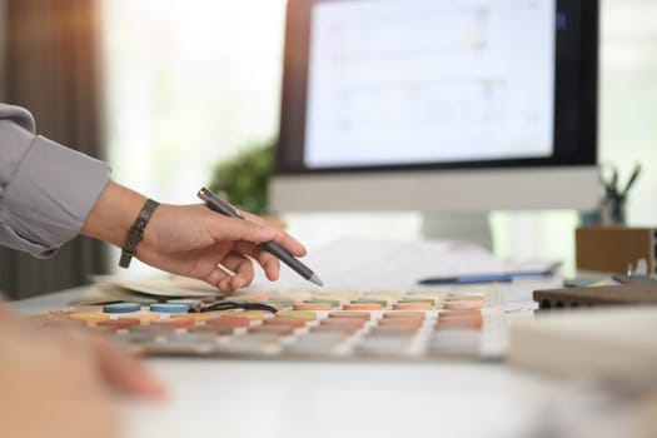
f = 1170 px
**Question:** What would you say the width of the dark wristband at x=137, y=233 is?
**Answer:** 1.2 cm

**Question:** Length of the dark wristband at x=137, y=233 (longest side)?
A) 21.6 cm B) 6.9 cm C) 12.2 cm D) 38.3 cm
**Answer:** B)

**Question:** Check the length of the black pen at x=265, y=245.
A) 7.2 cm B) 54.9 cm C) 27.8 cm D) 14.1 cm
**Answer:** D)

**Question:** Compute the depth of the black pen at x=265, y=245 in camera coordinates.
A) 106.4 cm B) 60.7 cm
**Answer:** A)

